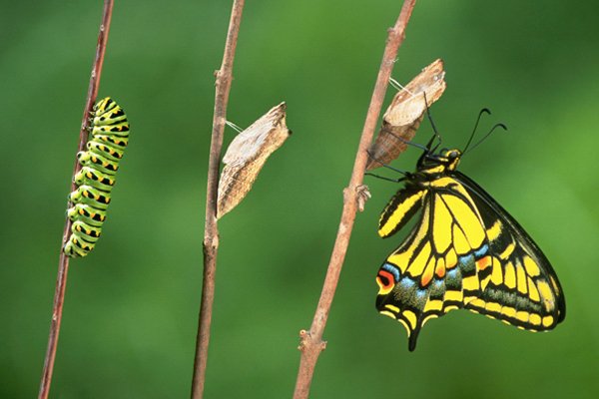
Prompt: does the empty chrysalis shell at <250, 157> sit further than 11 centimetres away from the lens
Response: Yes.

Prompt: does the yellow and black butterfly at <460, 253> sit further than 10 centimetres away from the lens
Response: Yes.

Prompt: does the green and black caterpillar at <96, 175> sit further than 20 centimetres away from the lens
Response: Yes.

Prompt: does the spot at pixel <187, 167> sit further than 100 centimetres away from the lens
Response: No.

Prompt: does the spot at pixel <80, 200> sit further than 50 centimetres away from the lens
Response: No.

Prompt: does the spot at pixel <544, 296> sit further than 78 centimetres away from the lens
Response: No.

